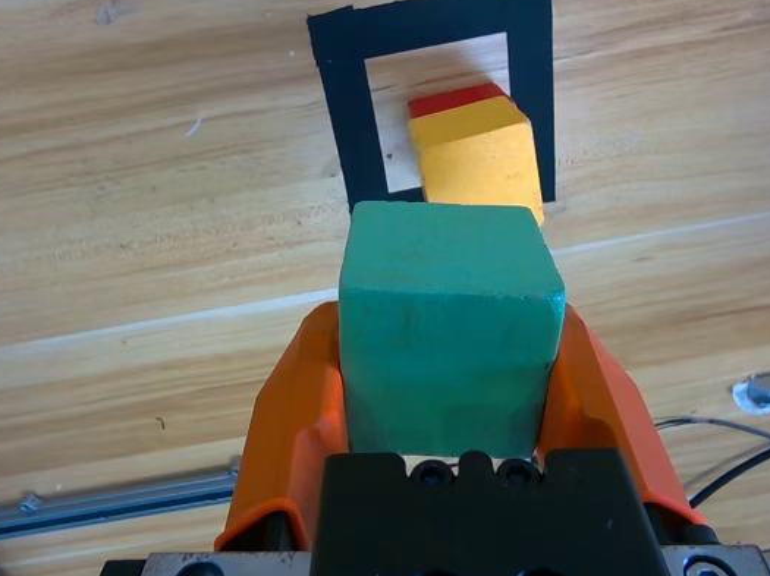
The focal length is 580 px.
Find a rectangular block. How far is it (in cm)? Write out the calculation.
Position in the image: (452, 289)
Edges: (341, 326), (559, 334)
Size in the image = √((559 − 341)² + (334 − 326)²) = 218 px
Actual size ≈ 4.1 cm
Depth = focal length × actual size ÷ size in the image = 580 × 4.1 ÷ 218 = 10.9 cm
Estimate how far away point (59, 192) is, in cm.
26.8
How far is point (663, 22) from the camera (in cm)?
25.0
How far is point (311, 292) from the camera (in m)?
0.305
